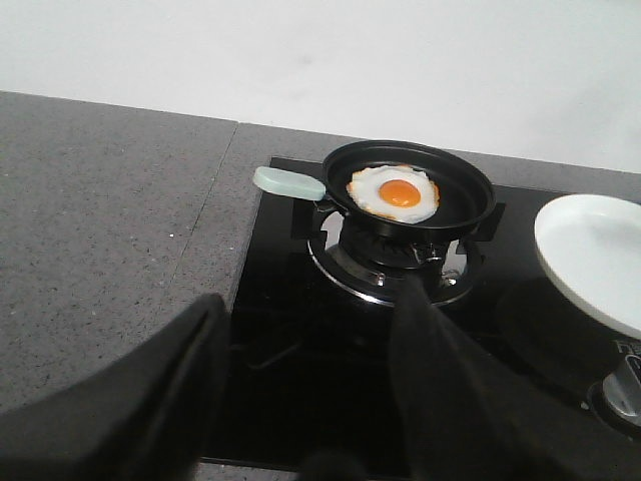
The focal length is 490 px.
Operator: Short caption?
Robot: Kitchen stovetop scene
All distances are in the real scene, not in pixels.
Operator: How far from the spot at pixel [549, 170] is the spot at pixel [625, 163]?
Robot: It's about 12.9 centimetres.
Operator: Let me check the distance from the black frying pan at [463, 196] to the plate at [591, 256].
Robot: It's about 12.4 centimetres.
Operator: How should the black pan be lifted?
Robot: Grip it by its pale green handle and keep it level.
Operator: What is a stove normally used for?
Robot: Cooking
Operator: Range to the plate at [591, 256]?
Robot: Somewhere near 43.3 centimetres.
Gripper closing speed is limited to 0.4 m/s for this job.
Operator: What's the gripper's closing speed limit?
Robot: The closing speed limit is 0.4 m/s.
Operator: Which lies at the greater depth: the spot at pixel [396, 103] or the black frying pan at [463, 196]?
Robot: Looks like the spot at pixel [396, 103].
